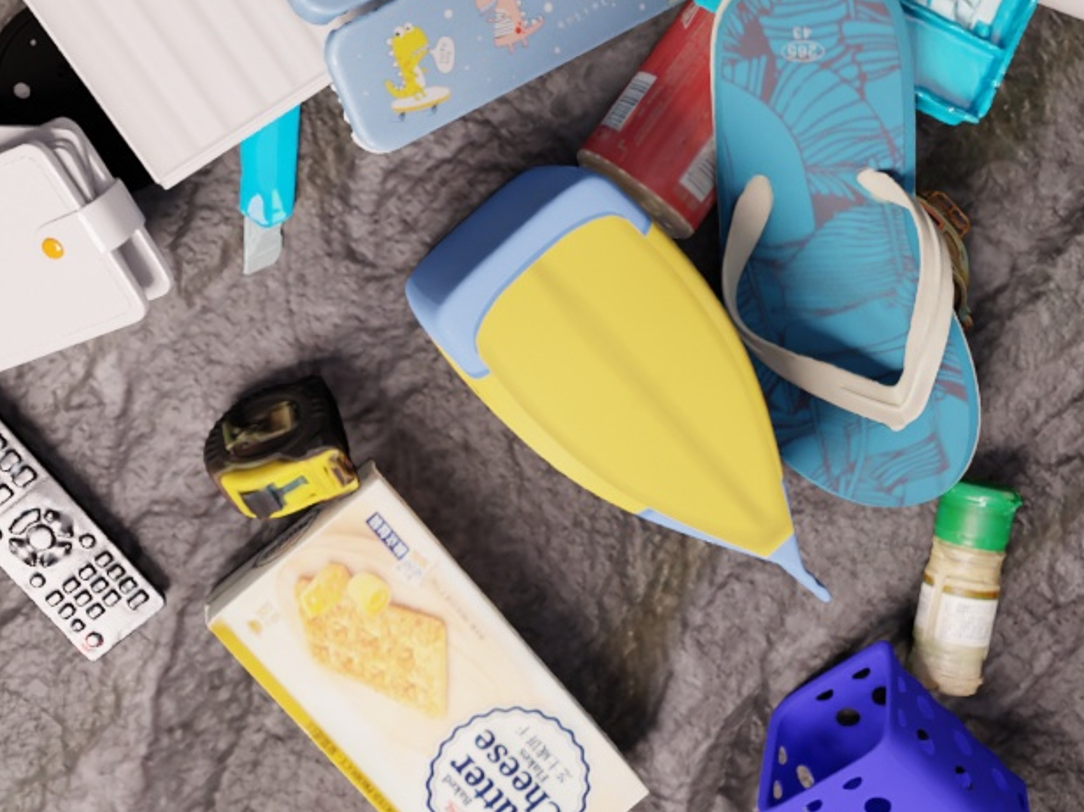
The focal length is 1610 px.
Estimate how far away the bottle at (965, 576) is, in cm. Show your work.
Endpoints: (983, 485), (937, 694)
Actual size ≈ 11.1 cm
Size in the image = sqrt((983 - 937)^2 + (694 - 485)^2) = 214 px
Distance = focal length * actual size / size in the image = 1610 * 11.1 / 214 = 83.5 cm
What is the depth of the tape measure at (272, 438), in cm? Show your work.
Endpoints: (207, 472), (345, 429)
Actual size ≈ 6.6 cm
Size in the image = sqrt((345 - 207)^2 + (472 - 429)^2) = 145 px
Distance = focal length * actual size / size in the image = 1610 * 6.6 / 145 = 73.3 cm
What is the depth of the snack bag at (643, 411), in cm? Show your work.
Endpoints: (459, 224), (830, 597)
Actual size ≈ 23.7 cm
Size in the image = sqrt((830 - 459)^2 + (597 - 224)^2) = 526 px
Distance = focal length * actual size / size in the image = 1610 * 23.7 / 526 = 72.5 cm
